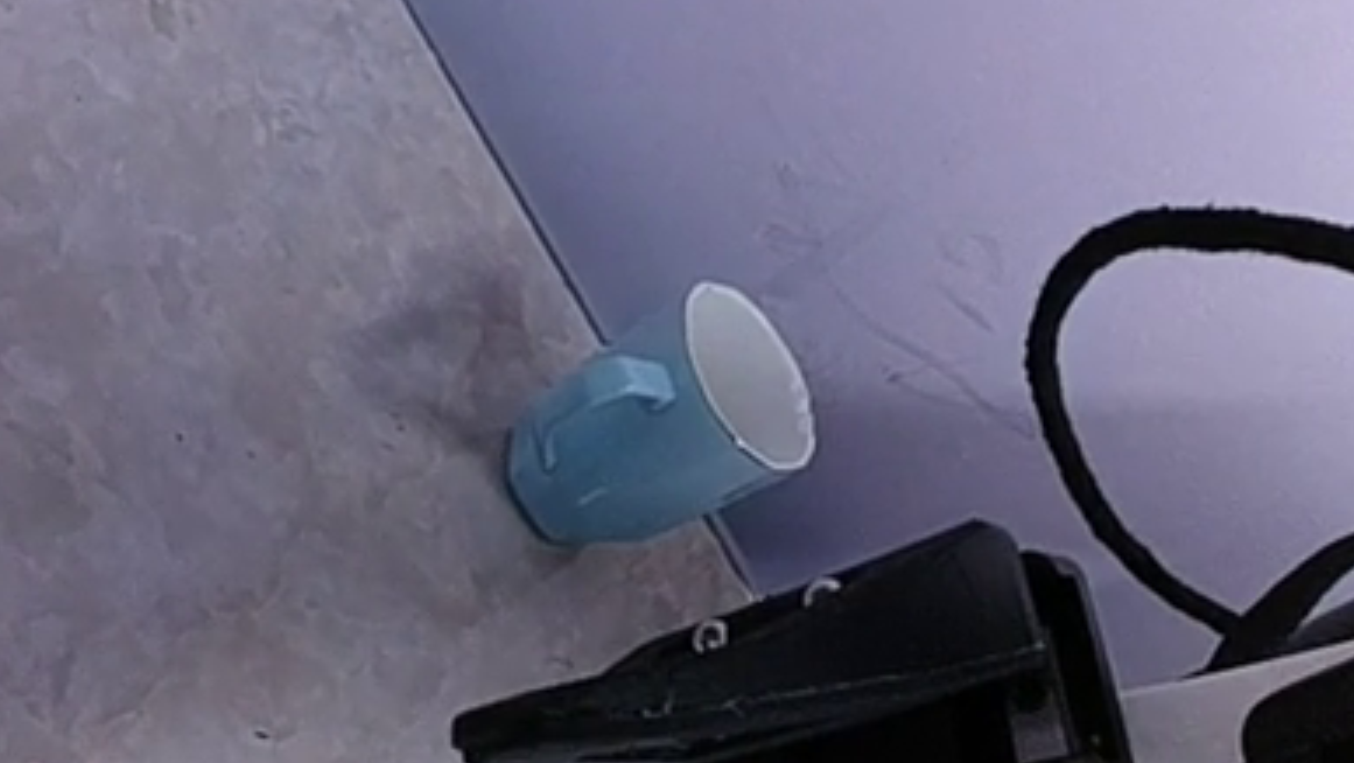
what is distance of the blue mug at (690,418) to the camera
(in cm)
It's about 44.9 centimetres away.

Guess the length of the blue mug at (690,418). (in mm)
I'd say 126 millimetres.

